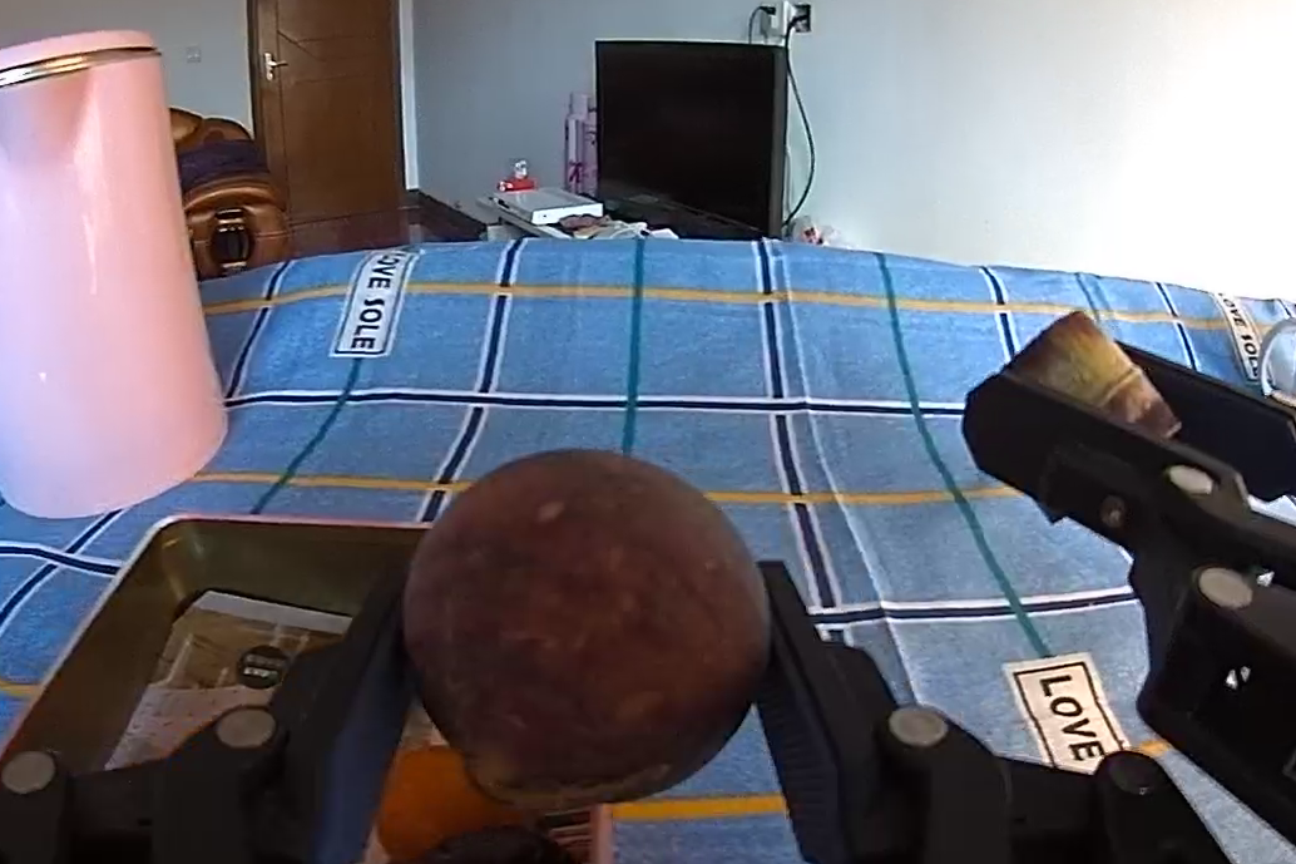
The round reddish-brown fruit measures 0.04 m across.
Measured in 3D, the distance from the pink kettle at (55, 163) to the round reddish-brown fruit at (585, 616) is 0.30 m.
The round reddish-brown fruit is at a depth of 0.08 m.
